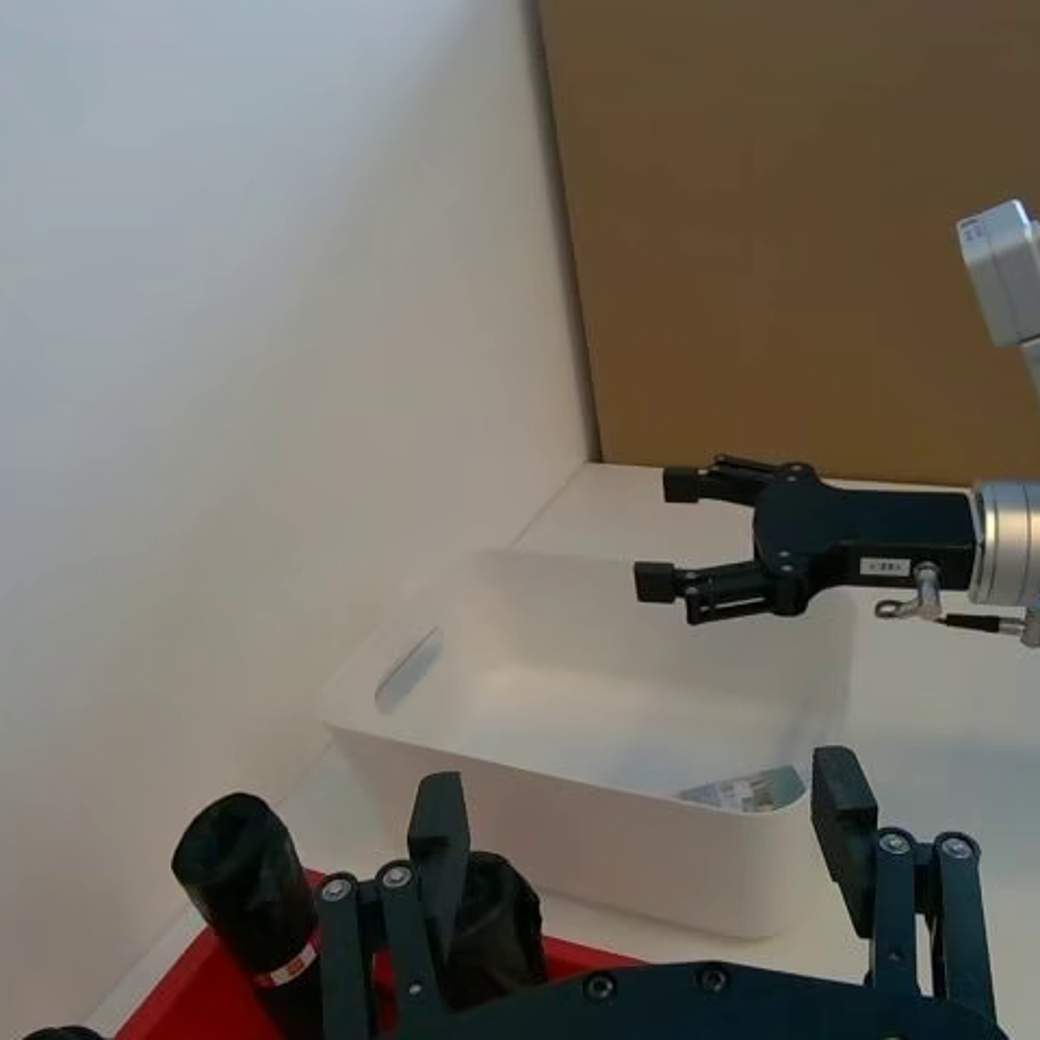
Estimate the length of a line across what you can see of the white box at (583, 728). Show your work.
True span: about 21.7 cm
Opposite edges: (560, 891), (608, 563)
Span in the image = sqrt((608 - 560)^2 + (891 - 563)^2) = 331 px
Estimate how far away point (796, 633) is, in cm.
57.4
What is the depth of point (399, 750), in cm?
47.3
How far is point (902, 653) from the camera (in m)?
0.669
